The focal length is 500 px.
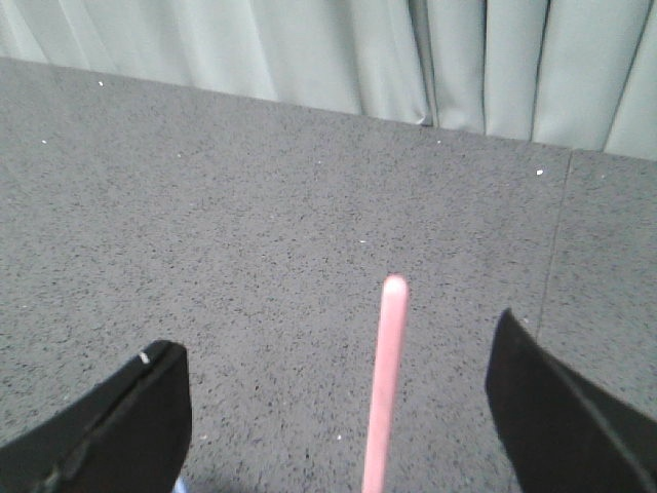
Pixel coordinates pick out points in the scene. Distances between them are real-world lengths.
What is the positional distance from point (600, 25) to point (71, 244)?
52.1cm

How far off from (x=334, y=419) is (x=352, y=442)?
20 millimetres

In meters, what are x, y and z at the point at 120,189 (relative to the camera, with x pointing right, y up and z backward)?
(-0.220, 0.049, -0.546)

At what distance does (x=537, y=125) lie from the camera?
533 mm

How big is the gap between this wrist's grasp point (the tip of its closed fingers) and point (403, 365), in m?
0.26

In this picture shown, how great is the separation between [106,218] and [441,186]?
33.9cm

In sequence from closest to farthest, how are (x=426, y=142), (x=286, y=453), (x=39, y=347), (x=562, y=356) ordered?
(x=286, y=453), (x=562, y=356), (x=39, y=347), (x=426, y=142)

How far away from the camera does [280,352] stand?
1.252 feet

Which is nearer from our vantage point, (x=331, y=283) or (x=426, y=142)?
(x=331, y=283)

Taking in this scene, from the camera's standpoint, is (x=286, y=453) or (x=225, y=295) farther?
(x=225, y=295)

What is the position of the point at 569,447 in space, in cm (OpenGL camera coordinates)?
(3.8, -3.3, -8.0)

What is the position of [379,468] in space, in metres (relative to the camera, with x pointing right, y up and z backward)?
(0.017, -0.072, -0.158)

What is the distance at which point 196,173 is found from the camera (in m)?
0.56

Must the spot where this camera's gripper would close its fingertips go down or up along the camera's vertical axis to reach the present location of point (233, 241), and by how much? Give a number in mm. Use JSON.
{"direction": "up", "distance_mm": 25}

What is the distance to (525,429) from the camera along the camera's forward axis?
9.6cm

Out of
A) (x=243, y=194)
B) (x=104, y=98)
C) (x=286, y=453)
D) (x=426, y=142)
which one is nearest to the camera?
(x=286, y=453)

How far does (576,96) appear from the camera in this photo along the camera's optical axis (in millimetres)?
494

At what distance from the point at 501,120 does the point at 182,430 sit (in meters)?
0.51

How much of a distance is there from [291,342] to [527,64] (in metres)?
0.35

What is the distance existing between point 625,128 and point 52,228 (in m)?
0.57

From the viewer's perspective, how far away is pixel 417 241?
453 millimetres

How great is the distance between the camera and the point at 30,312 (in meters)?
0.43

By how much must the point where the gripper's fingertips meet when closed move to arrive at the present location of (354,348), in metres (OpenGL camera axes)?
(0.019, -0.053, -0.262)

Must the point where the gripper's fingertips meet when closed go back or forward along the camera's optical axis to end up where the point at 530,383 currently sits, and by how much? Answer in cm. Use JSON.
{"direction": "back", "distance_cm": 2.4}

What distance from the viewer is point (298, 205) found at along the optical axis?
1.647ft

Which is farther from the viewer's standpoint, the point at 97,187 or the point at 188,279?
the point at 97,187

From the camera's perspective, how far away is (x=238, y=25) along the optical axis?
609mm
